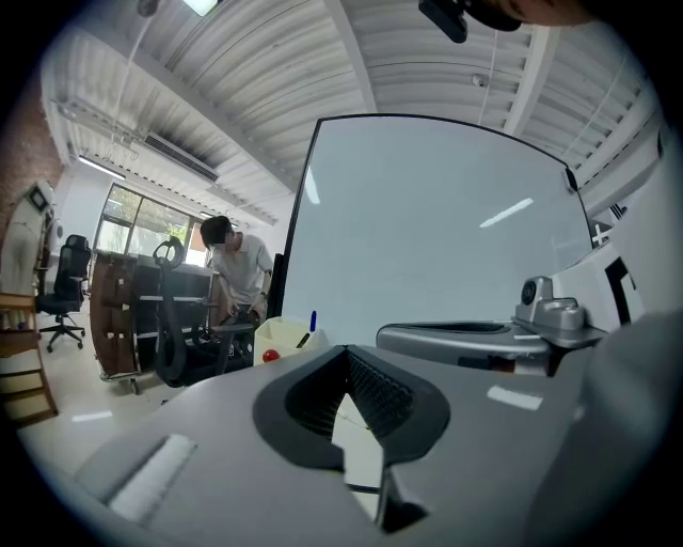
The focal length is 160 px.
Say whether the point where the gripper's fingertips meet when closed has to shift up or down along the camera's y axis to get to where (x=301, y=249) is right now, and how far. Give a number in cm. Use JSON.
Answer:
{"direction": "up", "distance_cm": 11.3}

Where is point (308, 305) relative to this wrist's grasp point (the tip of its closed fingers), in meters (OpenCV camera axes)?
(-0.094, 0.030, 0.283)

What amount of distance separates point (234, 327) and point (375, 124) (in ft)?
3.668

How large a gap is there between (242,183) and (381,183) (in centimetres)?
355.7

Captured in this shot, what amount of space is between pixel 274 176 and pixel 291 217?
2571mm

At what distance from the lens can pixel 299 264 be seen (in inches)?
16.35

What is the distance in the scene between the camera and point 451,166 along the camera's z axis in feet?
1.223

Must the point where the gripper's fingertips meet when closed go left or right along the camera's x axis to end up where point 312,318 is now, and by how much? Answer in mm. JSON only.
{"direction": "left", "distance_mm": 73}

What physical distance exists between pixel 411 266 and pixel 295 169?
2.865 m

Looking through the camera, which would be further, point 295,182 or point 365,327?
point 295,182

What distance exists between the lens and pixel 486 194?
34.1 cm

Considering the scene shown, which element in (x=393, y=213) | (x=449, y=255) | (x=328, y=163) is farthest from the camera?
(x=328, y=163)

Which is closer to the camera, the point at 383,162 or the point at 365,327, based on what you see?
the point at 365,327

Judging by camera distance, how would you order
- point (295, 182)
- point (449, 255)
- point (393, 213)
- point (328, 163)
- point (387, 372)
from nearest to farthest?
point (387, 372) < point (449, 255) < point (393, 213) < point (328, 163) < point (295, 182)

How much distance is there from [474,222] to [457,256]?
0.368ft

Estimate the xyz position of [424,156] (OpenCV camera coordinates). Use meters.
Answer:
(0.243, -0.347, 0.394)

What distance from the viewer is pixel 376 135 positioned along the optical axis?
17.26 inches

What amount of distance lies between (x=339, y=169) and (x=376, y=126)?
235 millimetres

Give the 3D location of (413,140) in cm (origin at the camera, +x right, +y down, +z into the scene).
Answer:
(22.6, -42.3, 40.9)

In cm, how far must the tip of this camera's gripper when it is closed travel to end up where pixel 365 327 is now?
26.2

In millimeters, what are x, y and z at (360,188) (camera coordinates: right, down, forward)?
(47, -231, 416)

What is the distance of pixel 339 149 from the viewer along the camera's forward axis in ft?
1.490

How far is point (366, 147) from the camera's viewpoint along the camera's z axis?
436 mm

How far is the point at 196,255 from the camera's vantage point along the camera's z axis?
357.9cm

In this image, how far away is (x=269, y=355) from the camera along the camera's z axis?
0.880ft

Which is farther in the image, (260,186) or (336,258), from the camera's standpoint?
(260,186)

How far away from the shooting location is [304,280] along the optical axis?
40.6 centimetres
